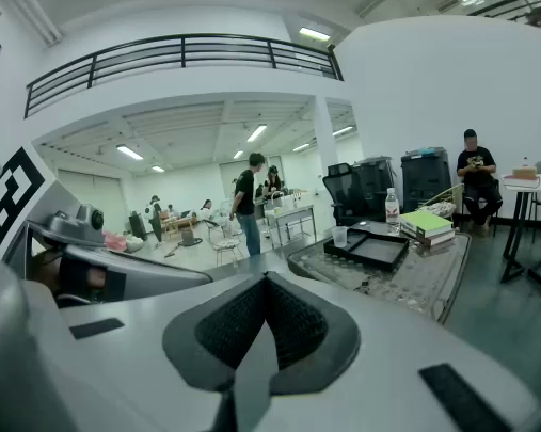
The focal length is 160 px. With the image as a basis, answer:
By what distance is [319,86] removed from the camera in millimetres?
2580

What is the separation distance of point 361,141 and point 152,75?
166.29 inches

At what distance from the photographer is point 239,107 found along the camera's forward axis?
3035mm

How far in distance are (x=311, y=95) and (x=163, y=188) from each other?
6.15 m

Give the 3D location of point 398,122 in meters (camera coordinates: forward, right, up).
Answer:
(2.226, 2.404, 1.653)

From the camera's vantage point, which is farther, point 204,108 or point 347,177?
point 204,108

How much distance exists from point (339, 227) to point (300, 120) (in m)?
4.21

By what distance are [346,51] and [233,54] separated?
2.65 metres

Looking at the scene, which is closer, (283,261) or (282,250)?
(283,261)

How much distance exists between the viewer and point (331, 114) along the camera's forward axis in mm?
4487

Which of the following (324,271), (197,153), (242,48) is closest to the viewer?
(324,271)

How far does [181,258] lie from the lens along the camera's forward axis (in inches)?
140.03

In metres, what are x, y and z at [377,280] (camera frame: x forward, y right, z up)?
(0.514, 0.380, -0.238)

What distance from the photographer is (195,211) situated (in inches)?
248.51

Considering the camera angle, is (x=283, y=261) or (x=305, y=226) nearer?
(x=283, y=261)

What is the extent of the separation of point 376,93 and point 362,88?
1.322 feet

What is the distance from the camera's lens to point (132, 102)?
1530 mm

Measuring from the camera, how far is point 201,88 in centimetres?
184.9

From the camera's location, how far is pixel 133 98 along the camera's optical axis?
4.988 feet

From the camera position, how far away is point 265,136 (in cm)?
526.3

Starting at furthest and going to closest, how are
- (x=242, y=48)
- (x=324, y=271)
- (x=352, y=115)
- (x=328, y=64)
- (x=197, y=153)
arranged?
(x=197, y=153), (x=352, y=115), (x=328, y=64), (x=242, y=48), (x=324, y=271)

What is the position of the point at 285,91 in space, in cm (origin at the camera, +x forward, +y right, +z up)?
(233.7, 28.2, 218.6)

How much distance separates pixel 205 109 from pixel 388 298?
383.3cm
